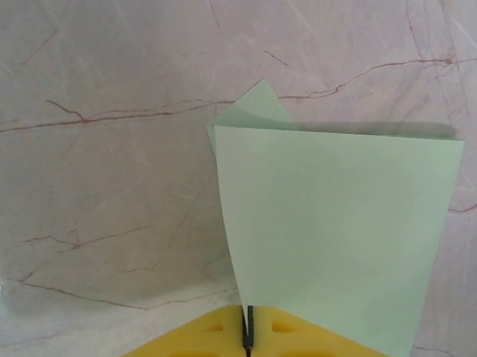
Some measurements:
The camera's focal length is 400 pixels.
Question: How much reach is still needed along the approach axis to get level with the thin pale mint-green paper sheet at (337, 226)?
Answer: Roughly 28 millimeters.

Question: How far should the fingers shift up or down, in the wrist frame, to be in line with the thin pale mint-green paper sheet at (337, 226)?
Answer: I'd say 10 millimeters up.

Question: My fingers vs the thin pale mint-green paper sheet at (337, 226): how far apart, left to right?
Answer: About 25 millimeters right.

